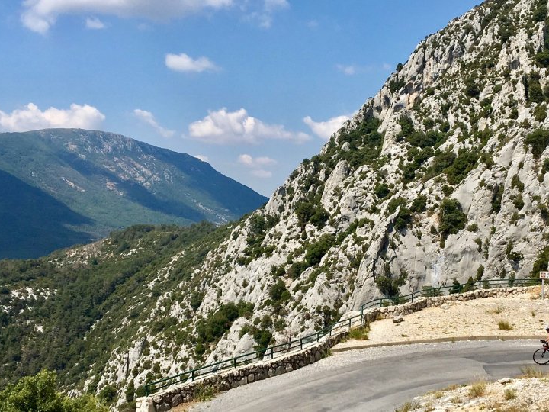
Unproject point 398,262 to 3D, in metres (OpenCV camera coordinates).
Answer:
(15.48, 6.98, 55.89)

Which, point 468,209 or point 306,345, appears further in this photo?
point 468,209

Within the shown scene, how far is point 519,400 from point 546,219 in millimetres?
39850

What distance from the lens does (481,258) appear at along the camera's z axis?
49529mm

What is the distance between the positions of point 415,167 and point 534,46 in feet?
79.8

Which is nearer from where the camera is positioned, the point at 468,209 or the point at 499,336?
the point at 499,336

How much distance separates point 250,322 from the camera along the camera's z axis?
6595 centimetres

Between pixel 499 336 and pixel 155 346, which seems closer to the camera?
pixel 499 336

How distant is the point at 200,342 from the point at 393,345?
178 feet

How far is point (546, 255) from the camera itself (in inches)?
1690

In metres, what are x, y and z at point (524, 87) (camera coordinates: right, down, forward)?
(34.52, -16.36, 60.86)

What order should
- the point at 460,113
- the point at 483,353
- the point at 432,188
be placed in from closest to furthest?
1. the point at 483,353
2. the point at 432,188
3. the point at 460,113

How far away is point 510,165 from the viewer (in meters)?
51.8

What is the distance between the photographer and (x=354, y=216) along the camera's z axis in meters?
72.0

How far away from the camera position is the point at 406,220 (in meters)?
57.4

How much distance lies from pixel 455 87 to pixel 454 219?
32464mm

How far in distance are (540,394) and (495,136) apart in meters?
51.8

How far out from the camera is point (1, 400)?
2959cm

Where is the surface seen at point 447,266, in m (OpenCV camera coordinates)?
(20.38, 7.11, 52.26)

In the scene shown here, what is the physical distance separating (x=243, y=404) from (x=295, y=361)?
4250mm

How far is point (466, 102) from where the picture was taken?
71269 mm

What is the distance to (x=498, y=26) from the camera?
253 ft

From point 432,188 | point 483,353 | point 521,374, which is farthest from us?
point 432,188
